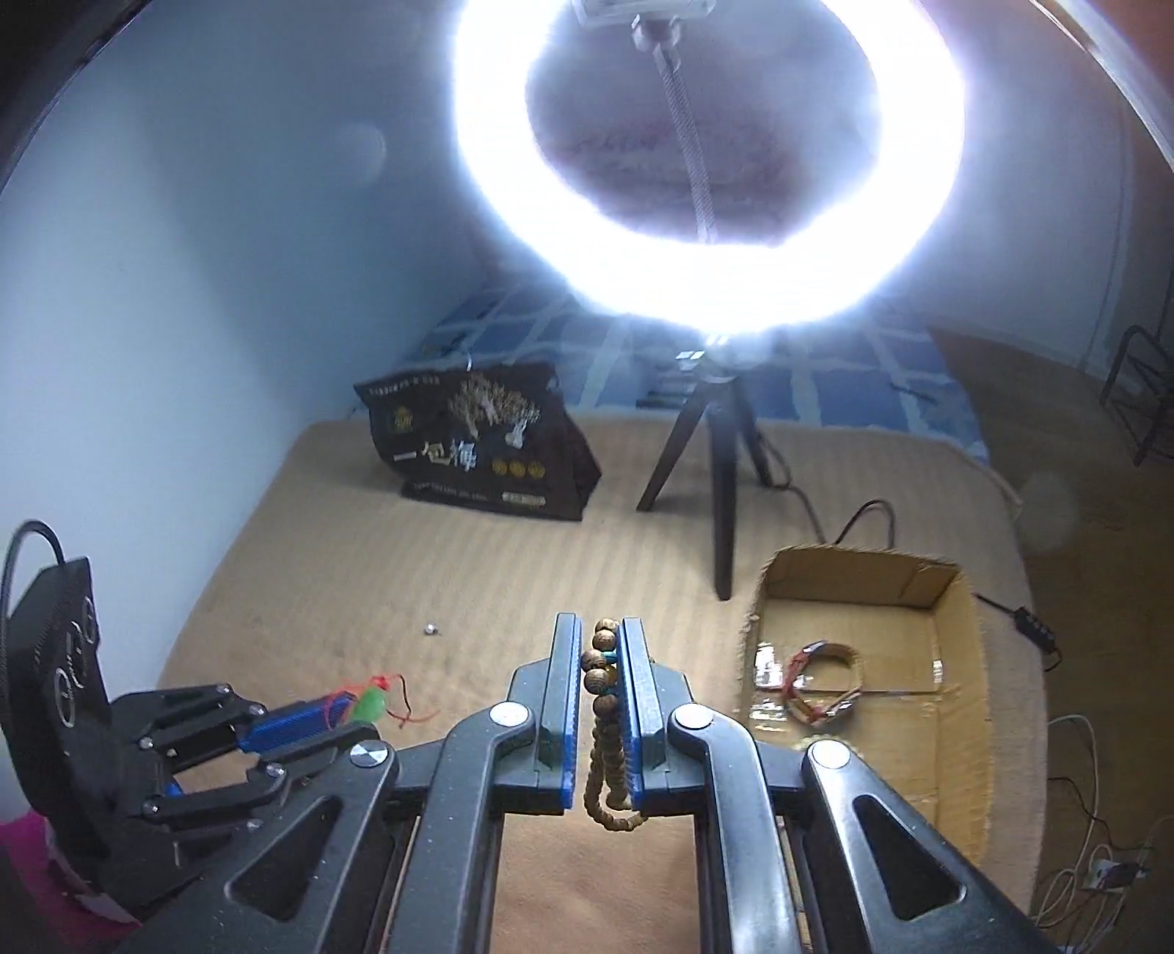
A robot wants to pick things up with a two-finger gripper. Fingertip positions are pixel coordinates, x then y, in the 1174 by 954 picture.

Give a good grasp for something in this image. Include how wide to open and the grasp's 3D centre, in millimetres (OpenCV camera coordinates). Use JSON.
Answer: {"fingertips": [[779, 658], [859, 716]], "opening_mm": 79, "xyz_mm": [165, 128, 277]}

